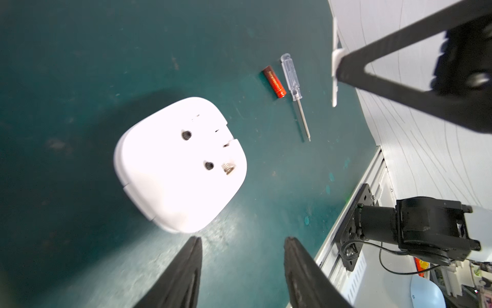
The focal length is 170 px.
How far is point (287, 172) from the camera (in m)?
0.257
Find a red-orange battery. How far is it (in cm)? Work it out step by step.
Location: (269, 72)
Edge pixels: (266, 67), (283, 96)
Apparent span = sqrt((283 - 266)**2 + (96 - 67)**2) = 34 px
Real span ~ 4.8 cm
Distance = focal length * real span / apparent span = 170 * 4.8 / 34 = 24.0 cm
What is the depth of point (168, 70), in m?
0.169
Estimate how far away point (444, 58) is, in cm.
9.9
